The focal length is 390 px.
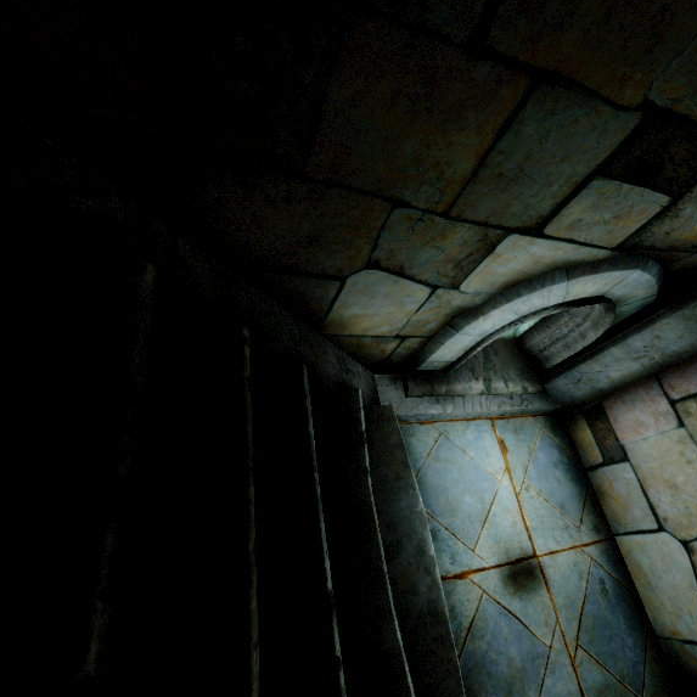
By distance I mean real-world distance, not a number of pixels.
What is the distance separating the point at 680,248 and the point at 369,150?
1711 millimetres

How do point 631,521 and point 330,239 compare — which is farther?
point 631,521

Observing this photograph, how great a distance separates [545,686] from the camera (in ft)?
6.85

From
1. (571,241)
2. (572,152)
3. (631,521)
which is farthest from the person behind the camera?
(631,521)

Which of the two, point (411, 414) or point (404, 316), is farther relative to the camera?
point (411, 414)

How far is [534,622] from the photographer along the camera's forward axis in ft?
7.31

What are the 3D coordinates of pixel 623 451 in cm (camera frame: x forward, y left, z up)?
(261, -188, -70)

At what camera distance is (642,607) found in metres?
2.49

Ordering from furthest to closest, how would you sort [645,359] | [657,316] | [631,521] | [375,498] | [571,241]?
1. [631,521]
2. [645,359]
3. [657,316]
4. [375,498]
5. [571,241]

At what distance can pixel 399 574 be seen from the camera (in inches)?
73.5

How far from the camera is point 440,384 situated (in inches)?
101

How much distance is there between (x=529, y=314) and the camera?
208 cm

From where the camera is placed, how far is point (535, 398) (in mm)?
2847

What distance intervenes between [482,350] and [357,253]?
5.55ft

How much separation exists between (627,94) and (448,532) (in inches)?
86.9

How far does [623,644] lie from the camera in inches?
91.9

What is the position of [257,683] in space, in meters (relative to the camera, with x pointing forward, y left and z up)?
(0.92, 0.20, -0.76)

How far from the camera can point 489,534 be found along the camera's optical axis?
239 cm

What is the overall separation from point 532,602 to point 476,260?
79.3 inches

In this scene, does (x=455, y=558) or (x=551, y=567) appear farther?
(x=551, y=567)

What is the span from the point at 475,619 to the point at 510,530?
556 millimetres

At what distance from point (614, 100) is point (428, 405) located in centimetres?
182

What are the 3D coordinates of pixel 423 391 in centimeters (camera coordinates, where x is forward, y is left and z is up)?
(251, -50, -27)
